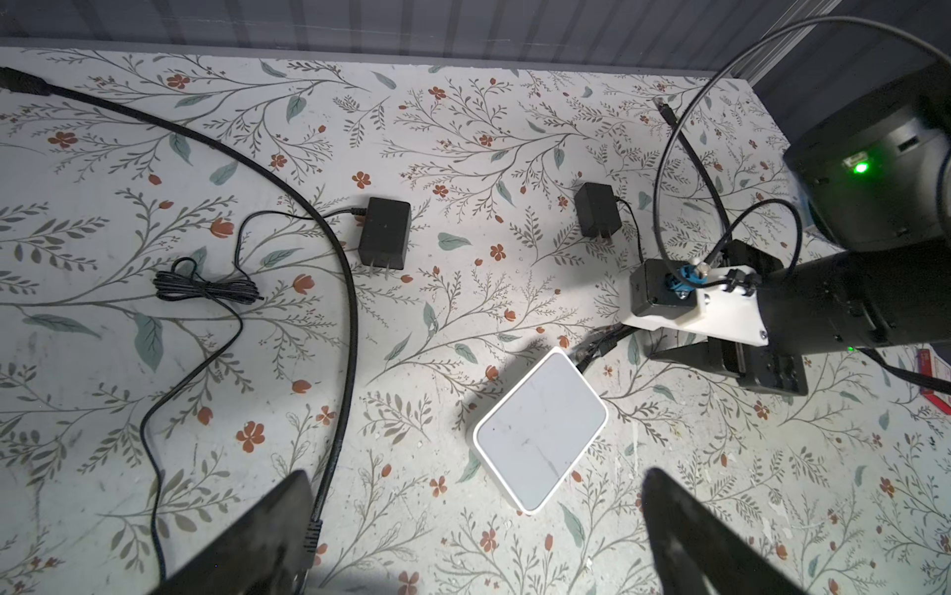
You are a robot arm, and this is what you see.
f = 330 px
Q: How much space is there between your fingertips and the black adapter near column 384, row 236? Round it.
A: About 0.21 m.
